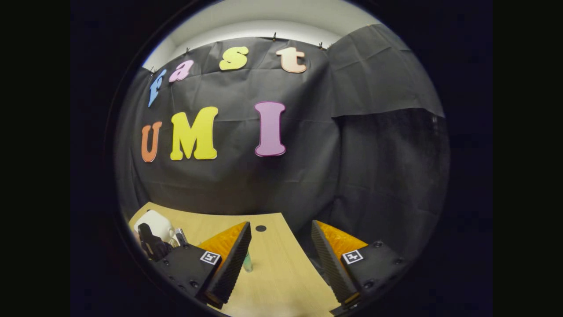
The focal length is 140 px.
(1) In the actual world, the spot at pixel 350,146 is how far from the spot at pixel 383,97? Roughly is fine. Tell me briefly.
Solution: Approximately 42 cm.
(2) Which one is farther, camera-wise: the spot at pixel 383,97 or the spot at pixel 295,236? Tell me briefly.
Solution: Looks like the spot at pixel 295,236.
(3) In terms of distance from the camera, by what margin does the spot at pixel 350,146 exceed the spot at pixel 207,230? Roughly is fine. Tell me briefly.
Solution: By about 26 cm.
(4) What's the camera depth reading for the spot at pixel 213,248? Roughly is fine. Tell me briefly.
Solution: The camera is 8 cm from the spot at pixel 213,248.
(5) In three-dimensional space, how far apart are the spot at pixel 213,248 and the spot at pixel 360,183? Roughly is fine. Tell me briefly.
Solution: Around 85 cm.
(6) Let me know the depth of the spot at pixel 221,171. Roughly is fine. Tell me briefly.
Solution: Its depth is about 69 cm.
(7) depth from camera for the spot at pixel 360,183
Roughly is fine. Tell me briefly.
Solution: Roughly 74 cm.
(8) I want to know how far the spot at pixel 295,236 is from the spot at pixel 207,230. Roughly is fine. Tell me briefly.
Solution: I'd say 60 cm.
